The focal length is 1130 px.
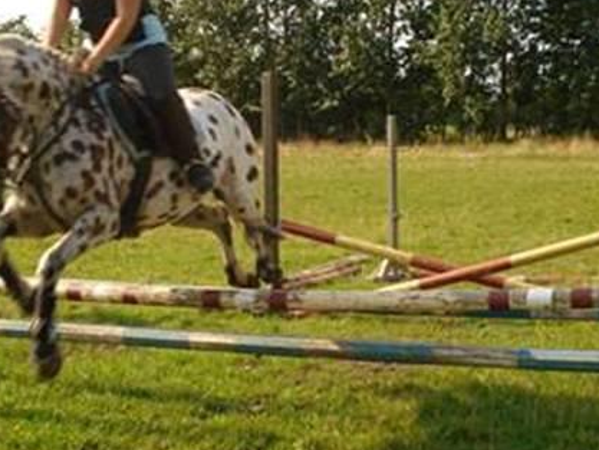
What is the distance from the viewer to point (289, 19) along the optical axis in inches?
1991

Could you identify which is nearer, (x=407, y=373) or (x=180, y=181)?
(x=180, y=181)

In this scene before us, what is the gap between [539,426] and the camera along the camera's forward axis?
6.01 metres

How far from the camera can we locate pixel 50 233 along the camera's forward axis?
17.9 feet

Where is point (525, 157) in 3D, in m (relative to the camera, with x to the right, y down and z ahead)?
(6.59, -1.97, 32.82)

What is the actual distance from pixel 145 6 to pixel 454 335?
394cm

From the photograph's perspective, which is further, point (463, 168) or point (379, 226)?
point (463, 168)

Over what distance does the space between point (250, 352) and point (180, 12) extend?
45735 millimetres

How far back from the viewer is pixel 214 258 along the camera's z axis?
1335 centimetres

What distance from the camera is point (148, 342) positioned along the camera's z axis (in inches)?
241

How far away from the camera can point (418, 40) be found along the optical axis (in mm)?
48704

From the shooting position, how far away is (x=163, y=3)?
52468 millimetres

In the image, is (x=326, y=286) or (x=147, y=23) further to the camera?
(x=326, y=286)

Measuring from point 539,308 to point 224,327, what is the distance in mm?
4474

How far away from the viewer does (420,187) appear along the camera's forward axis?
23.0 m

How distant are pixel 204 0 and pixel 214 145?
1759 inches

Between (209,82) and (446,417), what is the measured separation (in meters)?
43.3

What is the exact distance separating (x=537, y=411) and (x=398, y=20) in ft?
145

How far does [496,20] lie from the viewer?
4593cm

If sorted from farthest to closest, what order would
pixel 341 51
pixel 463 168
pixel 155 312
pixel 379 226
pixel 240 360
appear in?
1. pixel 341 51
2. pixel 463 168
3. pixel 379 226
4. pixel 155 312
5. pixel 240 360

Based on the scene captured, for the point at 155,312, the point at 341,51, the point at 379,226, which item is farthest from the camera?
the point at 341,51

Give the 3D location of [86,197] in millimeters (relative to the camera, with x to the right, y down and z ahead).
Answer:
(-983, -126, 5239)

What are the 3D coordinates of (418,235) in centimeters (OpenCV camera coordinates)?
(158, 13, 1496)
